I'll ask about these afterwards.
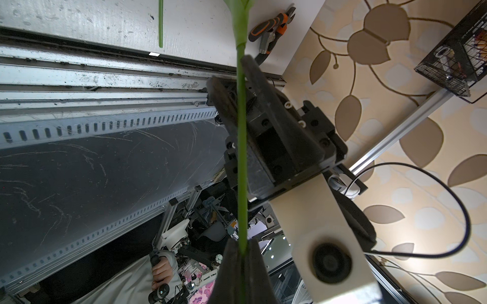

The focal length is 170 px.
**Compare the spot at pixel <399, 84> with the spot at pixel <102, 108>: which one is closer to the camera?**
the spot at pixel <102, 108>

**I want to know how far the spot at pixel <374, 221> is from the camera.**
roughly 25.6 inches

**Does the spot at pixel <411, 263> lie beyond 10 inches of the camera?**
yep

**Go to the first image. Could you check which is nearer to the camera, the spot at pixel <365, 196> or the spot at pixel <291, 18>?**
the spot at pixel <291, 18>

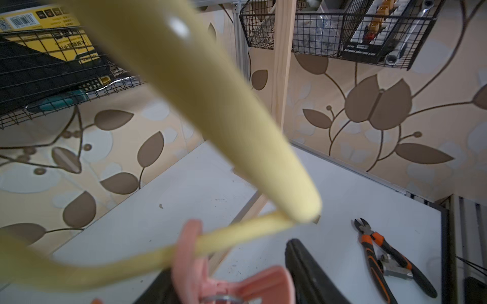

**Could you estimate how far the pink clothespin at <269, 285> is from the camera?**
roughly 3.2 inches

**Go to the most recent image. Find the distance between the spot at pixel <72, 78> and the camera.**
roughly 8.8 inches

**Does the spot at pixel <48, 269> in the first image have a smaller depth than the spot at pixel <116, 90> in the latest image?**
nope

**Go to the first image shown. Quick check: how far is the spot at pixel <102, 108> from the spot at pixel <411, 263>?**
roughly 40.4 inches

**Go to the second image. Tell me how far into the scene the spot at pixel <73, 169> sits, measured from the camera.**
roughly 15.8 inches

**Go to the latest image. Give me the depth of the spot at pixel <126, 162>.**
roughly 19.3 inches

